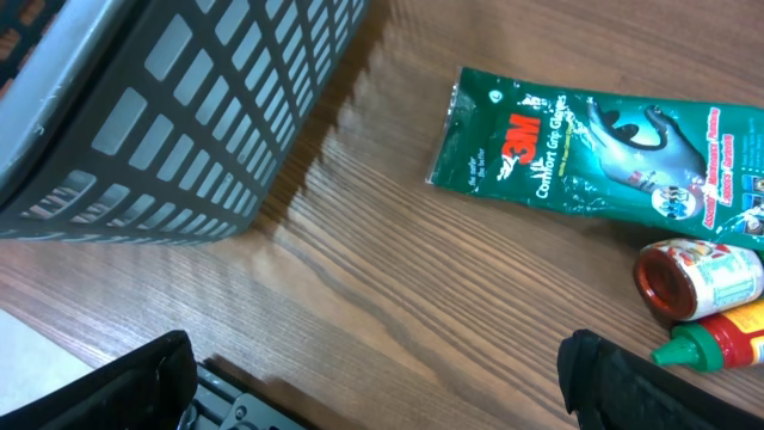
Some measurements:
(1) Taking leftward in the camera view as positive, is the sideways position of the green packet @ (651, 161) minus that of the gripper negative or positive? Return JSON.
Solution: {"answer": "negative"}
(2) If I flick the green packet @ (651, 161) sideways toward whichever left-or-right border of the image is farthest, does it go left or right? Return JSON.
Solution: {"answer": "left"}
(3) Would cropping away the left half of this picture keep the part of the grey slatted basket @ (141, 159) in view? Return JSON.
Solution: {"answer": "no"}
